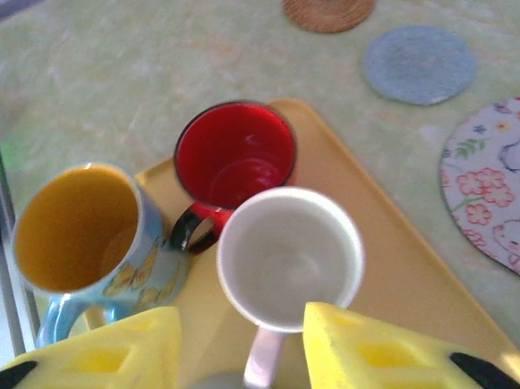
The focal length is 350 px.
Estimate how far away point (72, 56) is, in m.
0.451
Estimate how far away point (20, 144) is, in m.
0.400
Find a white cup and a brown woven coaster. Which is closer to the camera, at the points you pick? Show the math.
White cup: at (290, 253), depth: about 28.7 cm
Brown woven coaster: at (329, 0), depth: about 41.8 cm
Compare the depths: 28.7 < 41.8
Closer: white cup
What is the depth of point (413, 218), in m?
0.296
